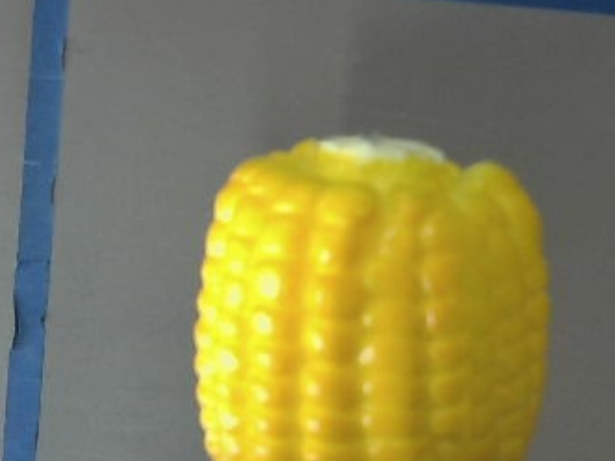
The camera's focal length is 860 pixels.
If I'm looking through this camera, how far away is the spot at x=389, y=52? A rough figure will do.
24 cm
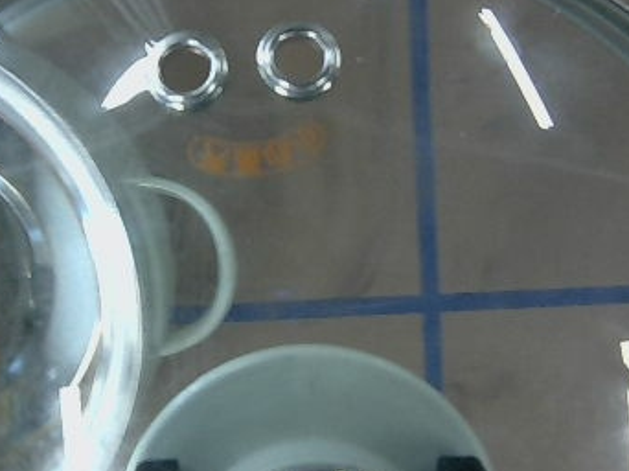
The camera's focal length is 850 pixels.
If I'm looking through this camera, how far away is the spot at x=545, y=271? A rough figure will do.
46 cm
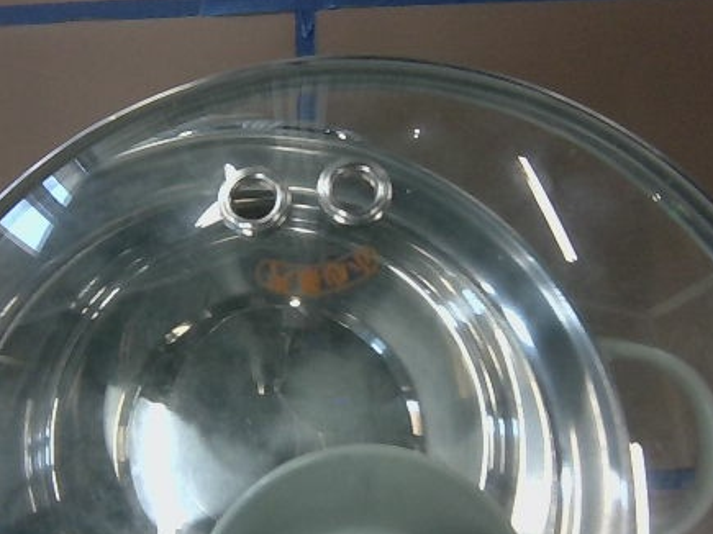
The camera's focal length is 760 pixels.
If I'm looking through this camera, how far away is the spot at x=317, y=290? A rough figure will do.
27 cm
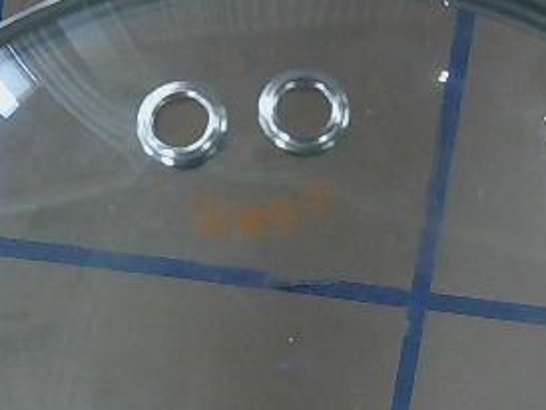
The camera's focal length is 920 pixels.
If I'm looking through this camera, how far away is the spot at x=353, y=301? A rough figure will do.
47 cm
